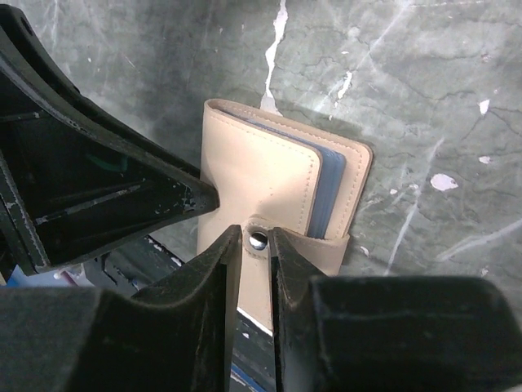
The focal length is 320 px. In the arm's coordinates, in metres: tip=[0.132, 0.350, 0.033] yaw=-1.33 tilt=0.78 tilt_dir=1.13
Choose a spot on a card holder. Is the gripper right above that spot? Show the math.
Card holder: pixel (263, 171)
Spot straight below the gripper: (262, 228)
Error right in the picture ≈ -0.001 m
Error up in the picture ≈ 0.028 m
Picture right, in the arm's axes = (cos(yaw), sin(yaw)) = (cos(-1.33), sin(-1.33)) = (0.238, -0.971)
Picture up, in the arm's axes = (-sin(yaw), cos(yaw)) = (0.971, 0.238)
Move = error right × picture right + error up × picture up = -0.001 × (0.238, -0.971) + 0.028 × (0.971, 0.238) = (0.027, 0.008) m
Goal = tip + move = (0.132, 0.350) + (0.027, 0.008) = (0.159, 0.358) m
Distance to move = √(0.027² + 0.008²) = 0.028 m
Lined up (within 0.02 m)? 0.028 ≥ 0.02, so no
